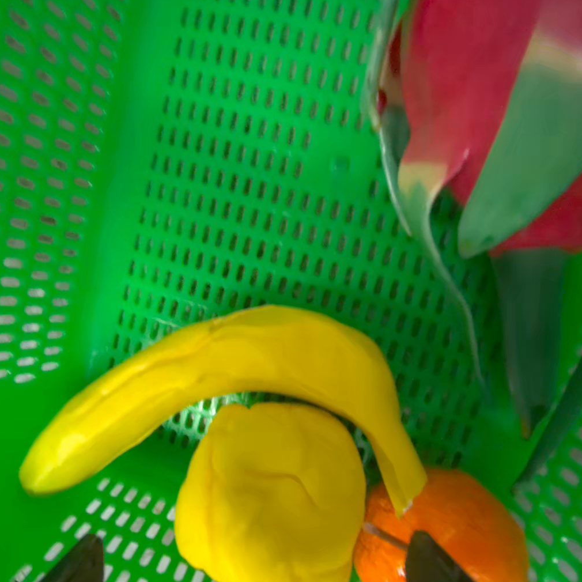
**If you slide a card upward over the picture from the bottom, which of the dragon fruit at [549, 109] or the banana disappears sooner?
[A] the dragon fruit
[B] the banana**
[B] the banana

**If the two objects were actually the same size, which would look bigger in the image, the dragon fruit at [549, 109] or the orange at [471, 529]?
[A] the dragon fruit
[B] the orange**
[A] the dragon fruit

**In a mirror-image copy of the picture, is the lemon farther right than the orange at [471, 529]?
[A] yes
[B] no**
[A] yes

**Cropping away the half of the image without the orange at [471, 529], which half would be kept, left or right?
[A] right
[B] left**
[A] right

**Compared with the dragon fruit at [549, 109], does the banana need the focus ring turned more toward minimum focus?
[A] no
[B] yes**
[A] no

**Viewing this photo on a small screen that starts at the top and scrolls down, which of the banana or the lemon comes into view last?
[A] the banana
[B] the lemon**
[B] the lemon

